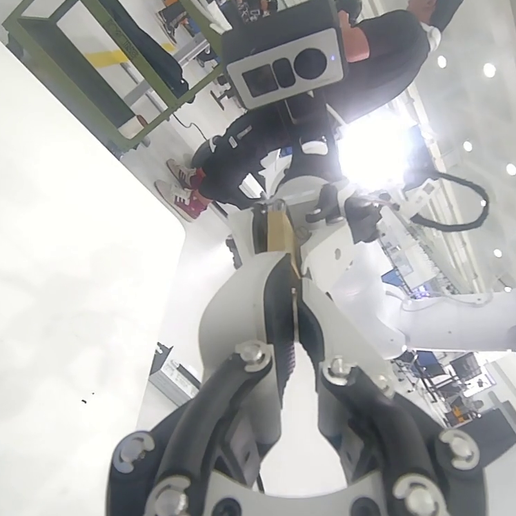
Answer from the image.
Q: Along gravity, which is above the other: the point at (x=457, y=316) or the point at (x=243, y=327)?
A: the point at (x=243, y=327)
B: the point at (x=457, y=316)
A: B
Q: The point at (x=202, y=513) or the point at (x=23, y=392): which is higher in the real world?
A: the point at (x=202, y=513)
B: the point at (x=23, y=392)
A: A
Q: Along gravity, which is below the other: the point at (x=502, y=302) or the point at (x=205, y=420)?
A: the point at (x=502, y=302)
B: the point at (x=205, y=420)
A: B
